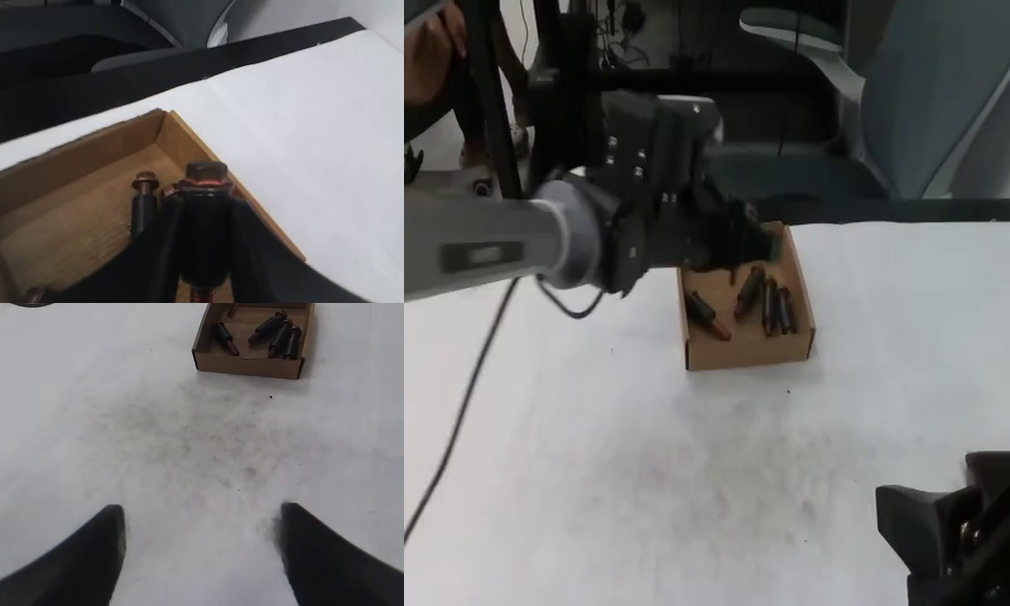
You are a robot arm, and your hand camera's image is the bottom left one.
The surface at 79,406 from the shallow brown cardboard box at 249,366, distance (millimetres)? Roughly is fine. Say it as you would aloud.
two hundred fifty-seven millimetres
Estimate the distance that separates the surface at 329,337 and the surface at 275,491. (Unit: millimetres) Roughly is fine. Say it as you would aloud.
two hundred sixty-two millimetres
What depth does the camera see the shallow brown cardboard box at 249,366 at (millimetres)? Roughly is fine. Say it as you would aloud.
four hundred thirty-three millimetres
